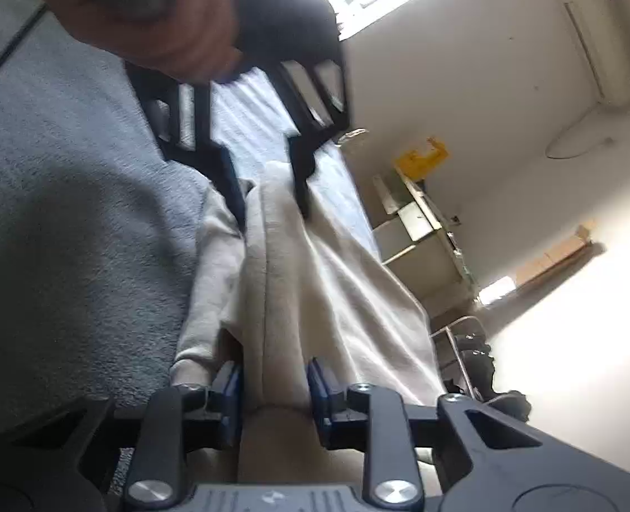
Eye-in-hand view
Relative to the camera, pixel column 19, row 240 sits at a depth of 13 centimetres.
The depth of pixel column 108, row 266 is 17 centimetres.
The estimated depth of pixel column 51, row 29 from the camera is 23 centimetres.
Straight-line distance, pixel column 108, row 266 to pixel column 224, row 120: 37 centimetres.
